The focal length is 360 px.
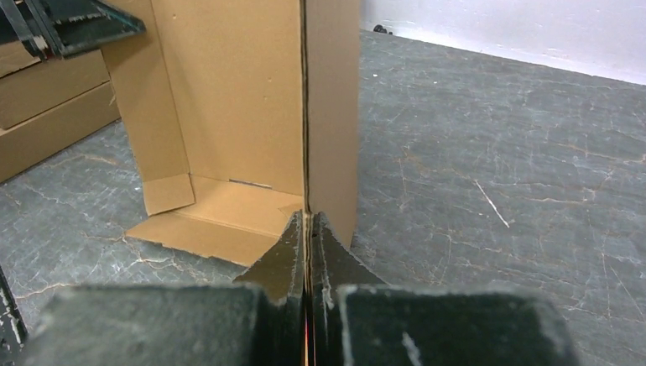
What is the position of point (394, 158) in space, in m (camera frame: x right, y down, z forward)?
(0.087, -0.030, 0.443)

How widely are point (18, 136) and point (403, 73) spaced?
1.919 ft

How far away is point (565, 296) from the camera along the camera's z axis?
0.296 meters

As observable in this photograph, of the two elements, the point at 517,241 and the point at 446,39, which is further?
the point at 446,39

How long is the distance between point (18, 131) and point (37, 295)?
0.908 ft

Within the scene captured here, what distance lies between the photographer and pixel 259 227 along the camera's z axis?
380mm

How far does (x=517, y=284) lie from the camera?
30.9 cm

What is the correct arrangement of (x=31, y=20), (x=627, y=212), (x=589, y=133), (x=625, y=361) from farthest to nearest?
(x=589, y=133) > (x=627, y=212) > (x=31, y=20) > (x=625, y=361)

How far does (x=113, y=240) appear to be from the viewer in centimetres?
39.9

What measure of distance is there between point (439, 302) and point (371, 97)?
53.9cm

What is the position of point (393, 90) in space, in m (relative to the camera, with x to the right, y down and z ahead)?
(0.109, -0.143, 0.558)

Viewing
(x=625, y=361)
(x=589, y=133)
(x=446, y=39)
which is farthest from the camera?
(x=446, y=39)

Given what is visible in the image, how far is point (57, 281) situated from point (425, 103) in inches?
19.60

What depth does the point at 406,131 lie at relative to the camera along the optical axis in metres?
0.479

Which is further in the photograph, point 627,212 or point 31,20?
point 627,212

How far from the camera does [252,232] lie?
37.5cm

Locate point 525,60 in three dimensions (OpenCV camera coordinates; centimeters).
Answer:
(32.3, -19.6, 57.9)

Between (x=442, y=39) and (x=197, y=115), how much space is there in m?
0.489

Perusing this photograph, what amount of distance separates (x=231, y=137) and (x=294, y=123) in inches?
3.13

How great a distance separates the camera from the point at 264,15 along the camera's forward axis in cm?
31.2

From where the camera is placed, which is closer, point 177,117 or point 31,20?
point 31,20

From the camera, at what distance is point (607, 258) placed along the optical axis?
1.036 ft

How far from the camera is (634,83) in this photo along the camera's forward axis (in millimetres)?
493
